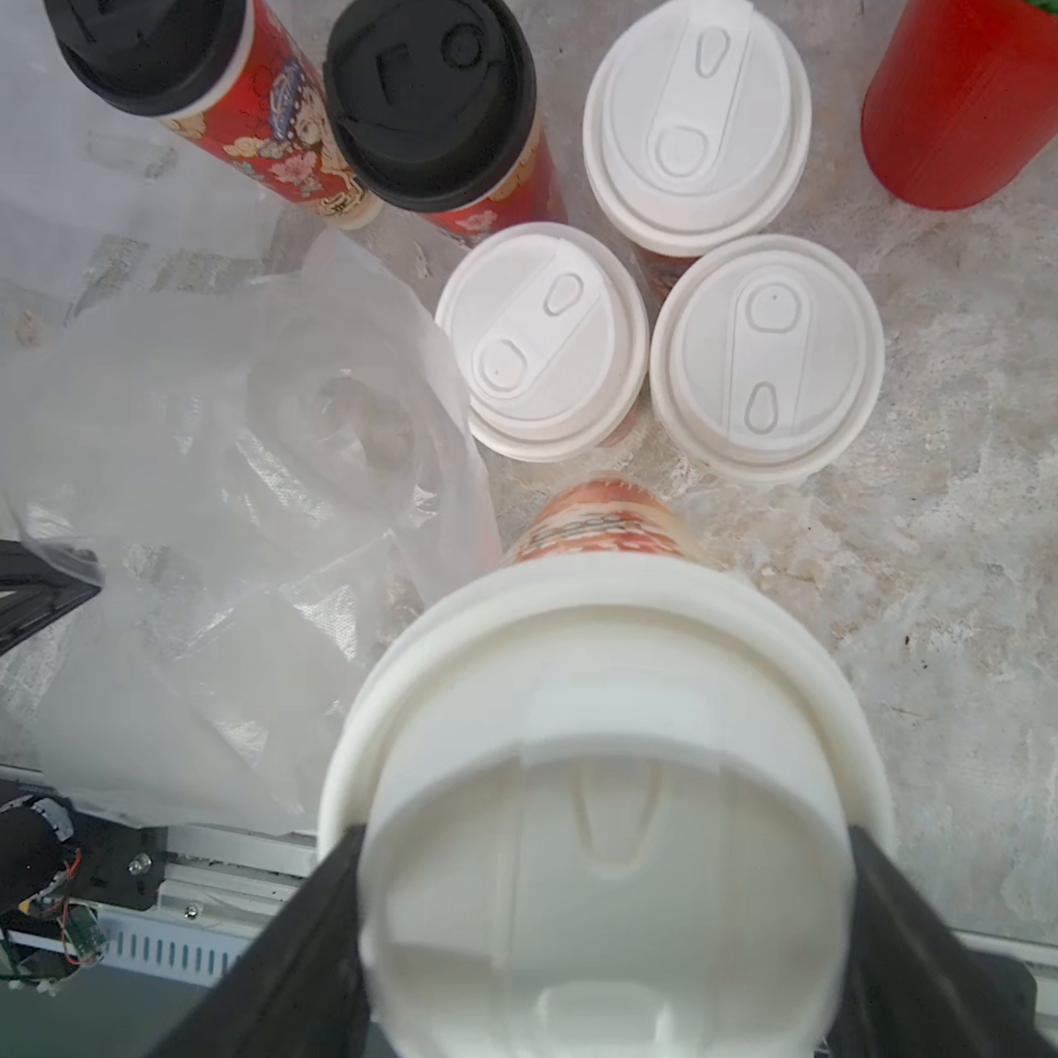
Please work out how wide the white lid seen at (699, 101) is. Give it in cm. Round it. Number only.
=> 9
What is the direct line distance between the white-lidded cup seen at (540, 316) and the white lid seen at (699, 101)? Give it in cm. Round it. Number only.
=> 10
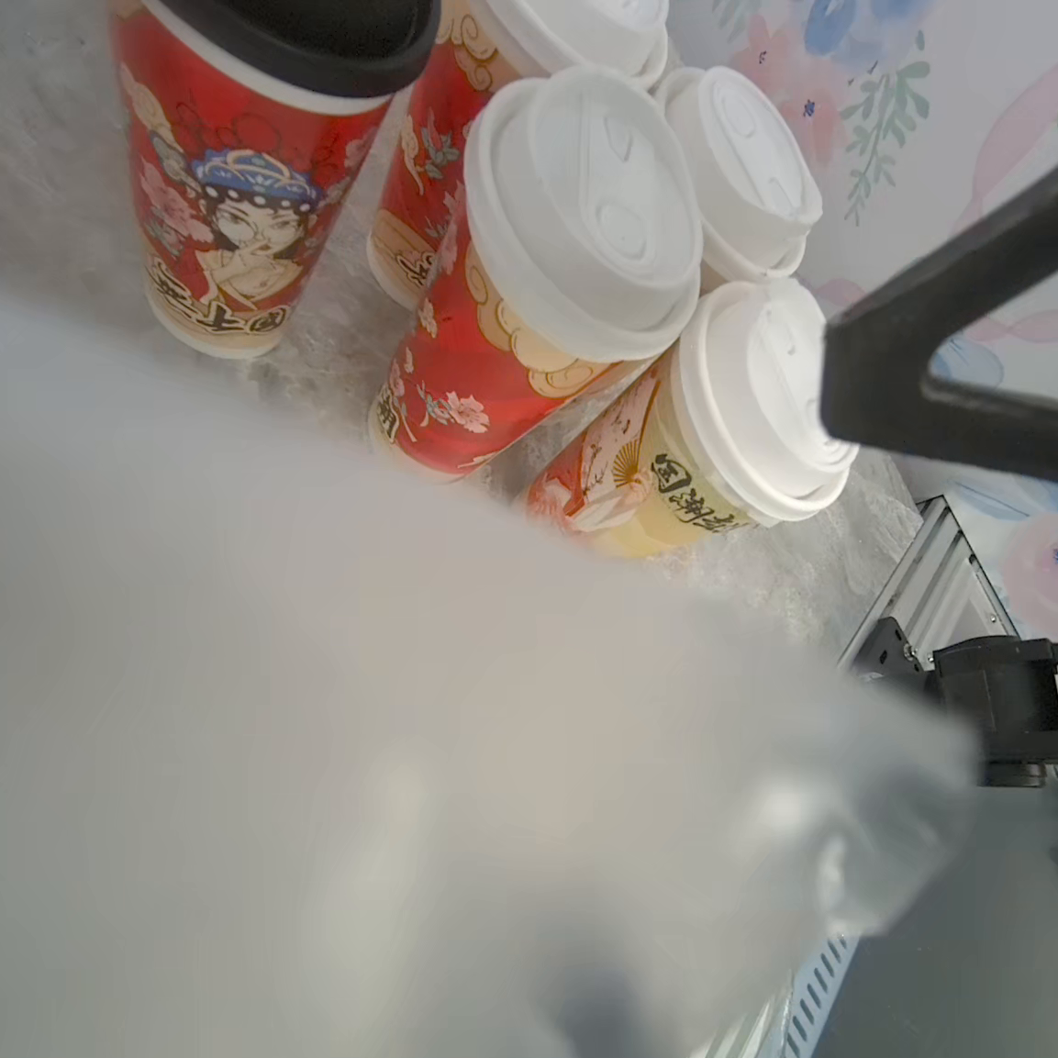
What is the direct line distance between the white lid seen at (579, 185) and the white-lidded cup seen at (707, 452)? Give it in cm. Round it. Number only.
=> 9
